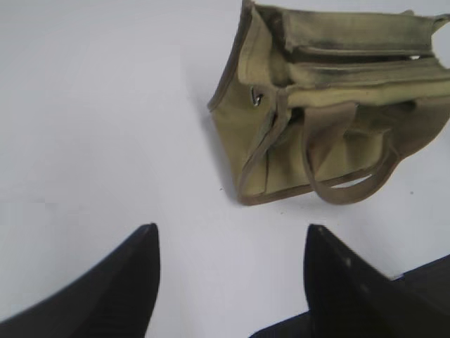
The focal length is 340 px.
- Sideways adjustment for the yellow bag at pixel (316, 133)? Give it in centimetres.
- right: 6 cm
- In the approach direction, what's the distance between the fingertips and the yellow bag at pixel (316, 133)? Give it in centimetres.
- 15 cm
